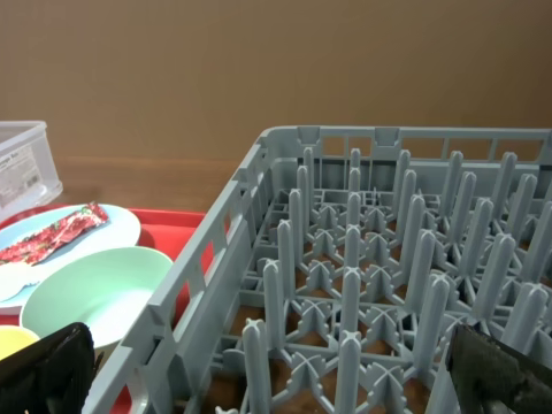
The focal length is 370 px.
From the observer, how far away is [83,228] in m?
0.441

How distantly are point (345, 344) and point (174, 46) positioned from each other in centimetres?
53.4

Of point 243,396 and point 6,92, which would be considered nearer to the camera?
point 243,396

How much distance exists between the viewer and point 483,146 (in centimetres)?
48.0

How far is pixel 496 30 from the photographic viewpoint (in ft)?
1.613

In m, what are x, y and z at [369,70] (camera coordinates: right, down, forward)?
(0.137, -0.199, 0.544)

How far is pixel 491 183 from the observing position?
42.5cm

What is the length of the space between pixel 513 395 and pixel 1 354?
0.251 m

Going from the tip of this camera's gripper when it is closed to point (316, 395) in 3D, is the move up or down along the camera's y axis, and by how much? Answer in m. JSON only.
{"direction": "down", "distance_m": 0.087}

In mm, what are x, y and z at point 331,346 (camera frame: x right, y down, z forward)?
(42, 106, 282)

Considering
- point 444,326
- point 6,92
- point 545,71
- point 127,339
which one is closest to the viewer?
point 127,339

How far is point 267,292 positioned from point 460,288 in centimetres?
19.0

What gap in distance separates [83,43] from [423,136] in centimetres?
54.9

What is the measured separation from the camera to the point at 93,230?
1.471 ft

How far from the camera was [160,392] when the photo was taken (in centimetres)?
20.9

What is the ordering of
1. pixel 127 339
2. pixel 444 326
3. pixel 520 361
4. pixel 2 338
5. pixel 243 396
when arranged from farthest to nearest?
pixel 444 326 → pixel 243 396 → pixel 2 338 → pixel 127 339 → pixel 520 361

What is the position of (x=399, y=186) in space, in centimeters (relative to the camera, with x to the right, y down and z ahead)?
(14.2, -2.3, 43.1)

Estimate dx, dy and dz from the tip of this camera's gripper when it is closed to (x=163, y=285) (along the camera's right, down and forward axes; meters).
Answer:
(-0.065, 0.012, 0.124)

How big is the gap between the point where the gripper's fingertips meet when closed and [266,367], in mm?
140

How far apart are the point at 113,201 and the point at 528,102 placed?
1.993ft

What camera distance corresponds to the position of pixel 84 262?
13.08 inches

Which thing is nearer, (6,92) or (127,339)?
(127,339)

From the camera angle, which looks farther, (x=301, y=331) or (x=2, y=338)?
(x=301, y=331)

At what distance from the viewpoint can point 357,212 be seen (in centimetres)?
38.9

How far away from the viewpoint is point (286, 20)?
1.744ft

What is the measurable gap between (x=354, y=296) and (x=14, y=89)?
0.721m

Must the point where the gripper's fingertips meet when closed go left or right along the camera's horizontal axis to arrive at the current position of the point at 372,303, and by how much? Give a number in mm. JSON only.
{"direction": "right", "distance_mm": 85}
